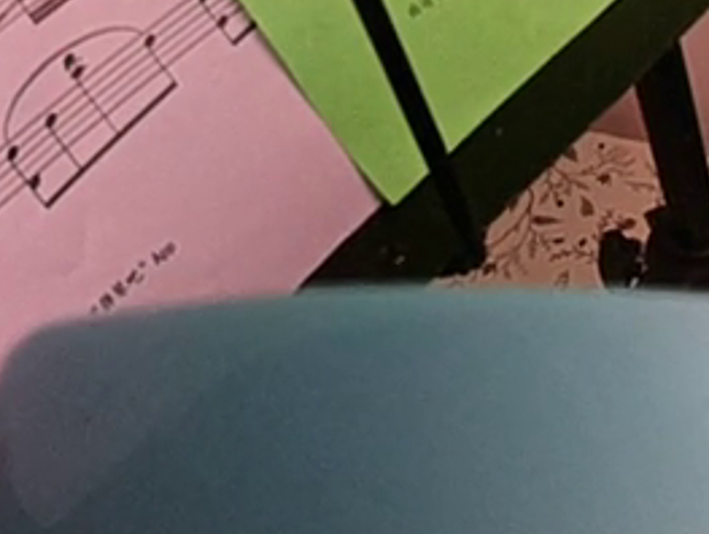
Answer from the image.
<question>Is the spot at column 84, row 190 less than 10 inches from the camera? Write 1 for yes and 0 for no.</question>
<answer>1</answer>
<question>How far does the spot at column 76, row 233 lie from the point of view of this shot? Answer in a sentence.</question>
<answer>In this image, the depth of the spot at column 76, row 233 is roughly 12.4 centimeters.</answer>
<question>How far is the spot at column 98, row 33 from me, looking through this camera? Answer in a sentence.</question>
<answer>Relative to the camera, the spot at column 98, row 33 sits at a depth of 12.4 centimeters.</answer>
